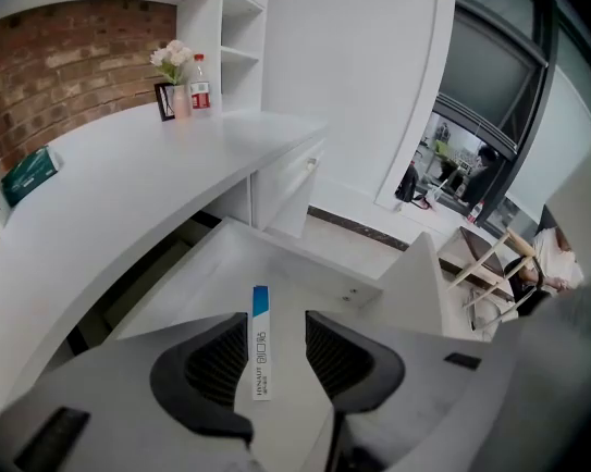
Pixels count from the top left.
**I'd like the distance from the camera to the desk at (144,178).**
146 millimetres from the camera.

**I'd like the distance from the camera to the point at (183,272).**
211 millimetres from the camera.

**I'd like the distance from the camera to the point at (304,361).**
222 millimetres from the camera.

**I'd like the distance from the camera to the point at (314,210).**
1332 millimetres from the camera.

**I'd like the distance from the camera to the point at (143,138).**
265 millimetres from the camera.

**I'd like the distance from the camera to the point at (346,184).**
1103 millimetres from the camera.

